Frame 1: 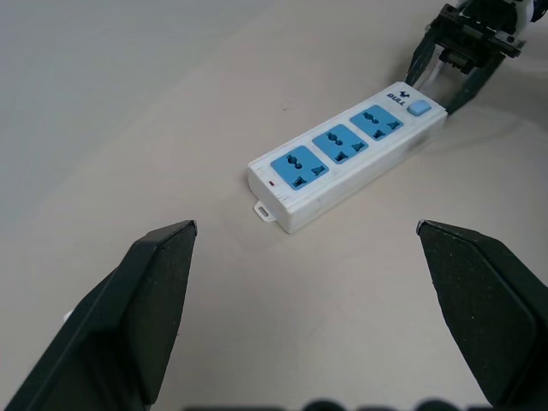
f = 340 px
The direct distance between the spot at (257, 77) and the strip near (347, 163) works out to 165 millimeters.
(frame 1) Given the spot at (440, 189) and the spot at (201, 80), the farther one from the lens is the spot at (201, 80).
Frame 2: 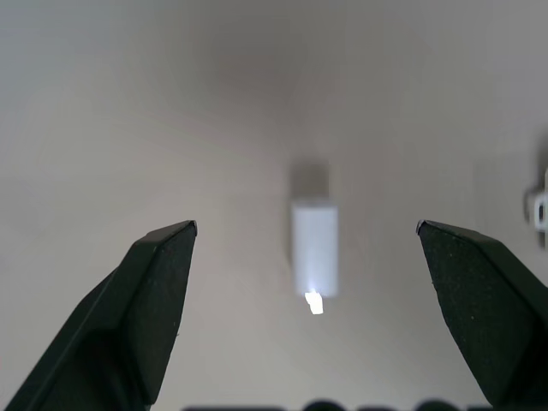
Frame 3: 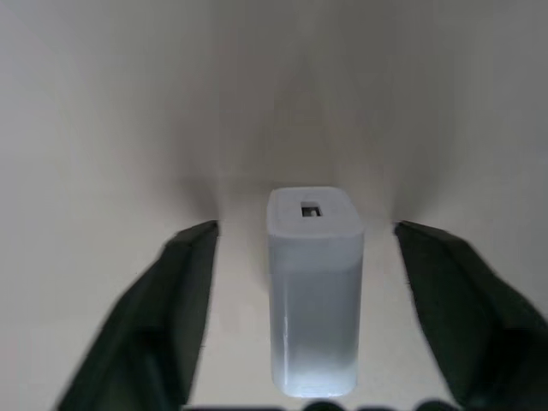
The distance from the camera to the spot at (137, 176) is 100 millimeters.
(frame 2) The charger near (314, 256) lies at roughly 163 millimeters from the camera.
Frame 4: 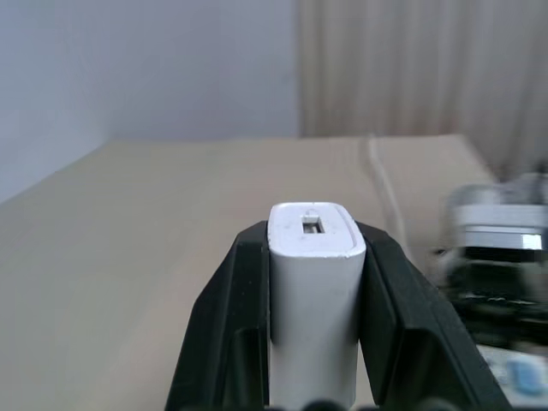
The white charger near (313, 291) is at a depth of 74 millimeters.
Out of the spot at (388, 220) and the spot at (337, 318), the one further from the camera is the spot at (388, 220).
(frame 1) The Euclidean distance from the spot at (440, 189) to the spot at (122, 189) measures 259 millimeters.
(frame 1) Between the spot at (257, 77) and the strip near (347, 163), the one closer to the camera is the strip near (347, 163).
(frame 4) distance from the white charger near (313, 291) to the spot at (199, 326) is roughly 25 millimeters
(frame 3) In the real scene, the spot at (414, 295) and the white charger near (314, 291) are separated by 33 millimeters, point to point.
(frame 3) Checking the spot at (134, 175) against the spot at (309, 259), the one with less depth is the spot at (309, 259).
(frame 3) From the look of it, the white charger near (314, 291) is 81 millimeters from the camera.
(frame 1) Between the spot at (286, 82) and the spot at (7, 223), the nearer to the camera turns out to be the spot at (7, 223).
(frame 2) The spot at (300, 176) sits 186 millimeters from the camera.
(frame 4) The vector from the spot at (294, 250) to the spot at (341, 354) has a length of 28 millimeters.
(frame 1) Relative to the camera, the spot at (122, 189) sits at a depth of 278 millimeters.
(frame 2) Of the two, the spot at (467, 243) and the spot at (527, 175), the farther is the spot at (527, 175).
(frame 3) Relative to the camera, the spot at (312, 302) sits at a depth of 81 millimeters.
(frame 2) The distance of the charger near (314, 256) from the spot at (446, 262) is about 80 millimeters.
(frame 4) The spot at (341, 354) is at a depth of 79 millimeters.
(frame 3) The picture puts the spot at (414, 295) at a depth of 94 millimeters.
